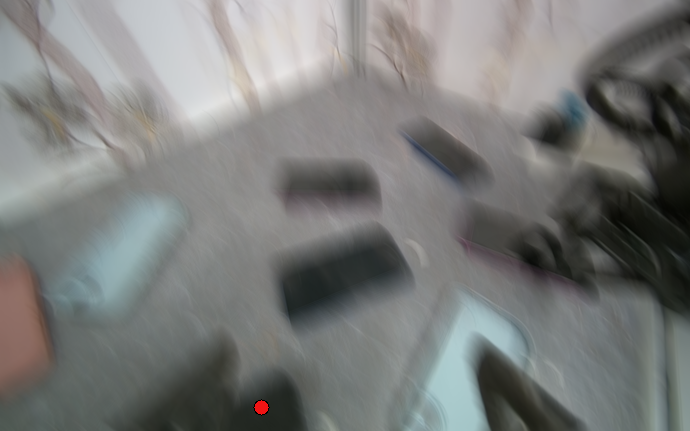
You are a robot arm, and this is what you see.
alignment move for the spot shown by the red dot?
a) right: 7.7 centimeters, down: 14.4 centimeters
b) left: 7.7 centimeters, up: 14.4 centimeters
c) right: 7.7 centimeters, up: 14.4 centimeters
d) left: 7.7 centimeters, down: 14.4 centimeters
d
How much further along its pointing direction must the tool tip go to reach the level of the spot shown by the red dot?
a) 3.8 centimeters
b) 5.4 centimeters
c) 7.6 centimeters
b
